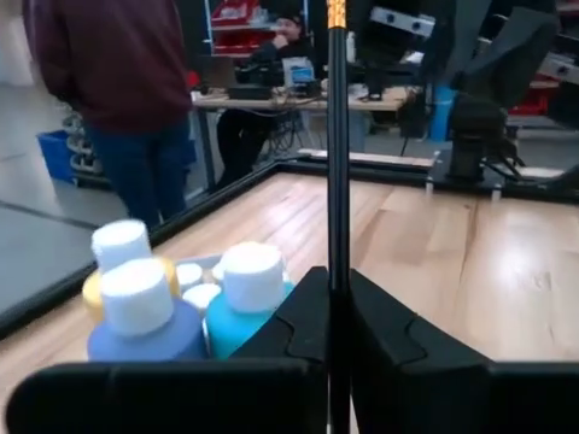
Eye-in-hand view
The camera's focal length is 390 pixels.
Can you measure the thin dark-handled brush near (334, 157) to the spot at (313, 330)? Reply in plain English.
=> The thin dark-handled brush near (334, 157) and the spot at (313, 330) sit about 5 centimeters from each other.
Can you measure the spot at (156, 111) to the spot at (57, 139)? Reply in plain English.
=> The spot at (156, 111) and the spot at (57, 139) sit about 262 centimeters from each other.
Can you measure the spot at (479, 273) to the spot at (480, 23)? Reply in plain English.
=> The spot at (479, 273) and the spot at (480, 23) sit about 29 centimeters from each other.
